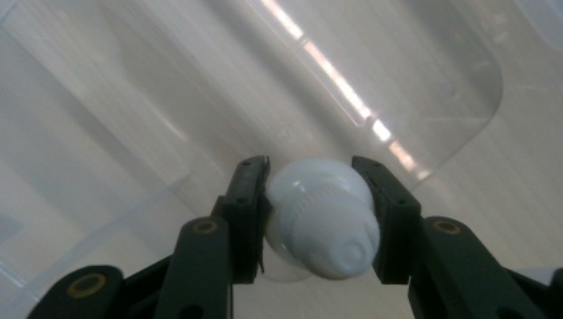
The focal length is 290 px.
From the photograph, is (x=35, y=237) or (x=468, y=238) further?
(x=35, y=237)

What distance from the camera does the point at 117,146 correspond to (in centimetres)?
15.6

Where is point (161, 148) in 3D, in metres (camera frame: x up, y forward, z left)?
(0.006, 0.157, 0.065)

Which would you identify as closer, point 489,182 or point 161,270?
point 161,270

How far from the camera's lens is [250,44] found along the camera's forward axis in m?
0.147

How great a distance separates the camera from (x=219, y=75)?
149 mm

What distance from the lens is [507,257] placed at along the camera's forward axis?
0.565 ft

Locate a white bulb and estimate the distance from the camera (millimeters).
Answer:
[323, 223], 68 millimeters

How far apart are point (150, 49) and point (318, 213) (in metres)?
0.127

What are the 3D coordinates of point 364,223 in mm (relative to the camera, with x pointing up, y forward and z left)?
(-15, 67, -19)

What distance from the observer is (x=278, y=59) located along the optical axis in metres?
0.148

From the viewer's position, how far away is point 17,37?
144 millimetres

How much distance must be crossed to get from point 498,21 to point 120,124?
20.4cm

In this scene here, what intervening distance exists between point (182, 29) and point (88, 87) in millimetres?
58

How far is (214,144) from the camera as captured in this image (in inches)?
6.16

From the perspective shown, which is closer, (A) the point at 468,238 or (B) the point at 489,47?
(A) the point at 468,238

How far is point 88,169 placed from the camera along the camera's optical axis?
159 mm

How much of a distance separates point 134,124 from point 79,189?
51 millimetres
